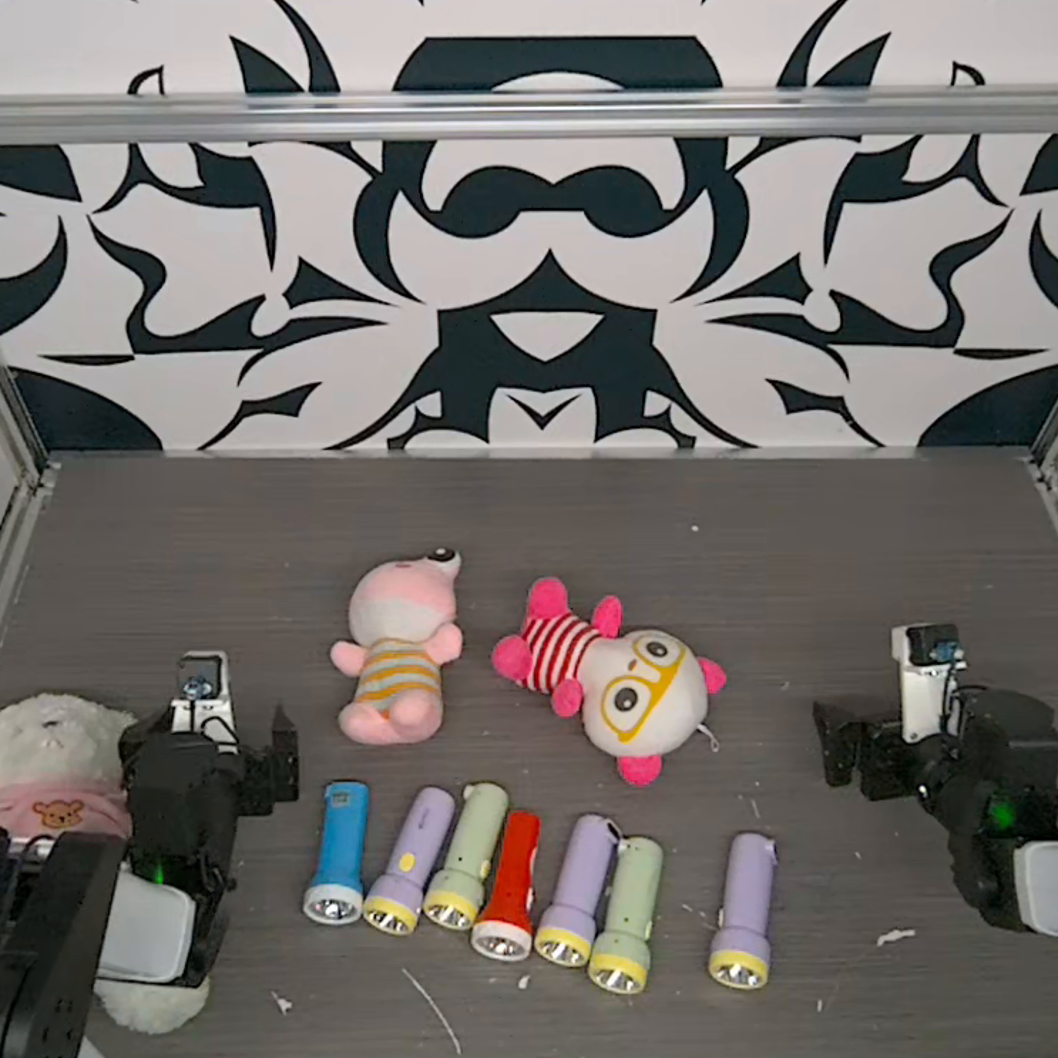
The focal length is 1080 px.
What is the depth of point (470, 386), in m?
1.205
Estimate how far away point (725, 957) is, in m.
0.844
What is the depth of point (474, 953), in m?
0.866
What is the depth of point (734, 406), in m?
1.226
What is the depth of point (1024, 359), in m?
1.174
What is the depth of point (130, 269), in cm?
108.1
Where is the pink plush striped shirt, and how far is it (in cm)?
(407, 625), 99.5 cm
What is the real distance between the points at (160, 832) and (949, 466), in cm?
95.6
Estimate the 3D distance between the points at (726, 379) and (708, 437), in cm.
7.9
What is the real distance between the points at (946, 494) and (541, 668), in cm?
55.8
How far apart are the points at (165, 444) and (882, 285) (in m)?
0.815
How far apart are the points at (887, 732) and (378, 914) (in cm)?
43.3
